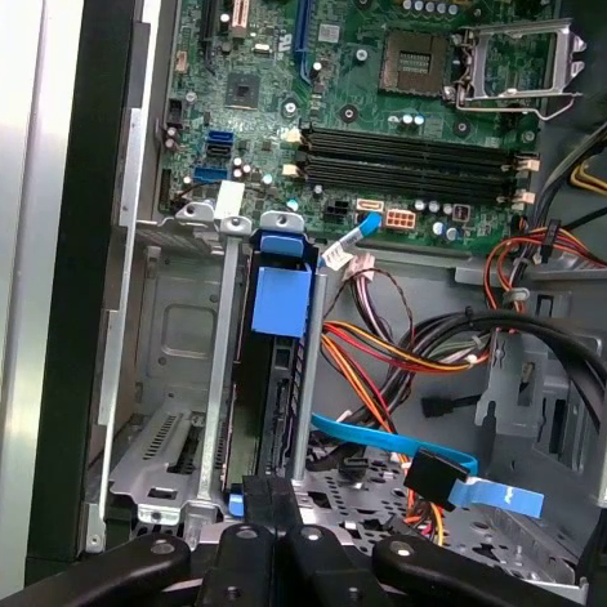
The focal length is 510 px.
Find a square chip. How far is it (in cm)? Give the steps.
Pixel: (415, 56)
Edges: (409, 94), (418, 33)
Apparent span = sqrt((418 - 409)**2 + (94 - 33)**2) = 62 px
True span ~ 4.0 cm
Depth = focal length * true span / apparent span = 510 * 4.0 / 62 = 32.9 cm
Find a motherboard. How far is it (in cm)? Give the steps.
Pixel: (315, 97)
Edges: (170, 91), (539, 123)
Apparent span = sqrt((539 - 170)**2 + (123 - 91)**2) = 370 px
True span ~ 24.4 cm
Depth = focal length * true span / apparent span = 510 * 24.4 / 370 = 33.6 cm
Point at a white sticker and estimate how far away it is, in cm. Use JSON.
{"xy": [231, 191], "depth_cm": 28.2}
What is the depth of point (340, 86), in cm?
33.4
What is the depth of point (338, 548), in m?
0.107
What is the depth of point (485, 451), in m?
0.353
